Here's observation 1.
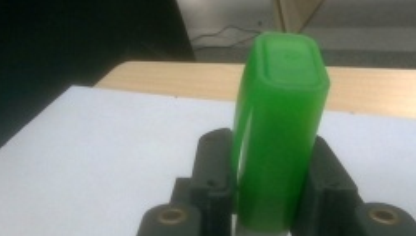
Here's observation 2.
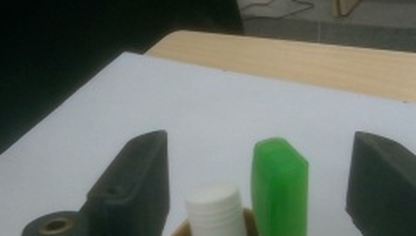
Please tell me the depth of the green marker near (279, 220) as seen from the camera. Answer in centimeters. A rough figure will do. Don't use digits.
Thirteen centimetres
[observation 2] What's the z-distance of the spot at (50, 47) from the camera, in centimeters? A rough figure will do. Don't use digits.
Seventy-eight centimetres
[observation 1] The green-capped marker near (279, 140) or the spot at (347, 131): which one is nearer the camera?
The green-capped marker near (279, 140)
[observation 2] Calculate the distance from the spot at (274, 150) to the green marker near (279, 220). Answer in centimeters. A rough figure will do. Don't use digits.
Three centimetres
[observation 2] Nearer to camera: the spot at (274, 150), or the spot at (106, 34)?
The spot at (274, 150)
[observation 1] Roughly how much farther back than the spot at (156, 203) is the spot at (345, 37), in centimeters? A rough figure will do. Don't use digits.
One hundred forty-two centimetres
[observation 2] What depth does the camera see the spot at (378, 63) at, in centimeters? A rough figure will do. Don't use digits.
Thirty-eight centimetres
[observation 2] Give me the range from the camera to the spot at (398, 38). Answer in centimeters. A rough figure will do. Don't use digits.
One hundred forty-nine centimetres
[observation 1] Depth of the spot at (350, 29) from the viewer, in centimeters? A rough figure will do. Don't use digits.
One hundred seventy-seven centimetres
